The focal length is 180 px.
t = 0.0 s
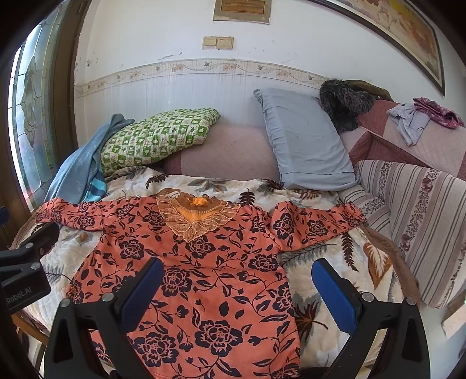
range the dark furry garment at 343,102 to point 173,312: 43.0 inches
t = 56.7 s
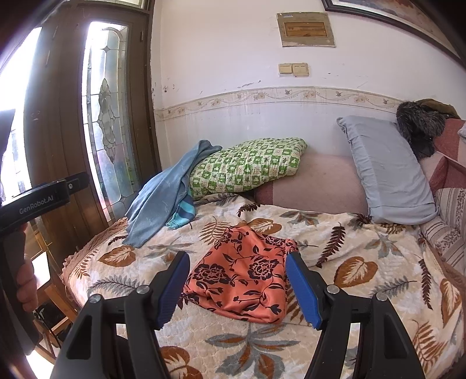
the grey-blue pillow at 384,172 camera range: 20.6 inches
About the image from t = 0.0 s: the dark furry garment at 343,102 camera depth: 27.6 inches
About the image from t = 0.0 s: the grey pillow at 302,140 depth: 26.9 inches
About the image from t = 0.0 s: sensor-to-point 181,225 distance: 19.5 inches
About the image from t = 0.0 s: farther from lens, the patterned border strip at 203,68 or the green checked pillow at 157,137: the patterned border strip
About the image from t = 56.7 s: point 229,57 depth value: 34.6 inches
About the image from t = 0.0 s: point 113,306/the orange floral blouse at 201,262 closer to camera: point 113,306
